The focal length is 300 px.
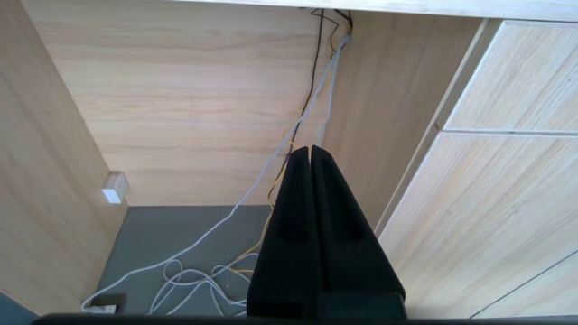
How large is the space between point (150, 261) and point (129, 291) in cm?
10.5

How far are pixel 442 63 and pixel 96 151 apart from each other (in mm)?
974

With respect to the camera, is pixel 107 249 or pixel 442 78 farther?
pixel 107 249

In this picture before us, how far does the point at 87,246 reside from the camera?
92.4 centimetres

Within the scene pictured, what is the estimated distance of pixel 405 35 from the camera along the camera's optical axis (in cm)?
43.4

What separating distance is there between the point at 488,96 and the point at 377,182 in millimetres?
236

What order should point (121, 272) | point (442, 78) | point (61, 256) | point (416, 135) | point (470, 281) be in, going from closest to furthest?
point (442, 78)
point (416, 135)
point (470, 281)
point (61, 256)
point (121, 272)

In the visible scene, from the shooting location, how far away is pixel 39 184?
734 mm

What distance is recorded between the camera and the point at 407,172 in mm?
426

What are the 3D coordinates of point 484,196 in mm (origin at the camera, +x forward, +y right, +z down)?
(460, 299, 37)

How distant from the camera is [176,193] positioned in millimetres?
1141

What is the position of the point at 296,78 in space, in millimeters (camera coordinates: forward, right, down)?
(809, 27, -249)

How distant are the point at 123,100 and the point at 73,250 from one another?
444 mm

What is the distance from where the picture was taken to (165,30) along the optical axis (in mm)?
719

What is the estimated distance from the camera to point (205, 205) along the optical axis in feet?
3.909

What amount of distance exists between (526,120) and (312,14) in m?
0.517

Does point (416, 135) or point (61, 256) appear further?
point (61, 256)

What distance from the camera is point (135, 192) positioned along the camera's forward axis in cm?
112.3

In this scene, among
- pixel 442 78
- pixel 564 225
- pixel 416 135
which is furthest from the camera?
pixel 564 225

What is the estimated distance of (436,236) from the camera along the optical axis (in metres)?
0.541

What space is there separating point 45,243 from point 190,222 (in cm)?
44.7

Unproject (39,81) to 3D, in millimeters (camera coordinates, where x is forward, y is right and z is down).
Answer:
(723, -583, -215)

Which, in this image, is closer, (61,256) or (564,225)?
(564,225)
